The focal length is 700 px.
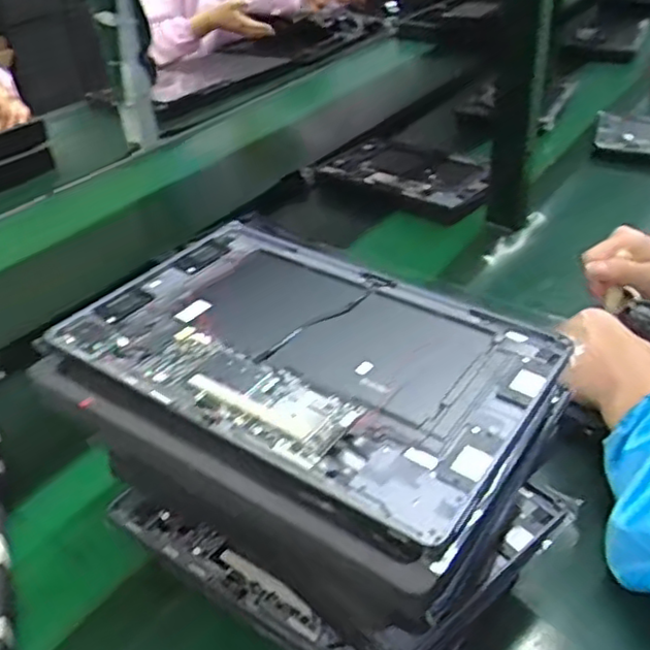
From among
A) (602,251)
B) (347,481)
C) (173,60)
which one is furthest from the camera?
(173,60)

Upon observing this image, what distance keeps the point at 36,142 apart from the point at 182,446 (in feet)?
3.109

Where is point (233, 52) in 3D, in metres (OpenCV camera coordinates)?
(-0.180, -0.537, 1.370)

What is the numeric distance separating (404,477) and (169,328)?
17.6 cm

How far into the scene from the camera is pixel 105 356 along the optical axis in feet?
1.283

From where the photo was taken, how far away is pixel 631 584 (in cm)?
44.5

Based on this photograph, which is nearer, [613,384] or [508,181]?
[613,384]

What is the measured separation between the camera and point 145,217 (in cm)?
119.4

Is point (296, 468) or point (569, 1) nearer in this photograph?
point (296, 468)

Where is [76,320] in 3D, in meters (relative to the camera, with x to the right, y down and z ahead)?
(-0.148, -0.003, 0.415)

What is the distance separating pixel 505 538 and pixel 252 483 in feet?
0.687

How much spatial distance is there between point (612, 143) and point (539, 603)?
0.564m

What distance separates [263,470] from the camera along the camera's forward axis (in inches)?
12.71

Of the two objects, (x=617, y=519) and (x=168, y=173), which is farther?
(x=168, y=173)

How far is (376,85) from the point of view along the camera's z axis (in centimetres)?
156.6

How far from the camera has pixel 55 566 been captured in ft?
1.701

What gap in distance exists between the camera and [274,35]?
130.8 centimetres

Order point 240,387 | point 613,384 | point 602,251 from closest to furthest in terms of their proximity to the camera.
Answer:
point 240,387
point 613,384
point 602,251

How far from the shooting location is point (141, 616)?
0.473 metres

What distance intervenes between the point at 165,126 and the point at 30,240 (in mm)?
304

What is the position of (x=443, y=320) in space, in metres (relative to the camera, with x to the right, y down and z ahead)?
(0.071, -0.003, 0.418)

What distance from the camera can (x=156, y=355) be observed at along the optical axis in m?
0.395

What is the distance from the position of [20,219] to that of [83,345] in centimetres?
82.1
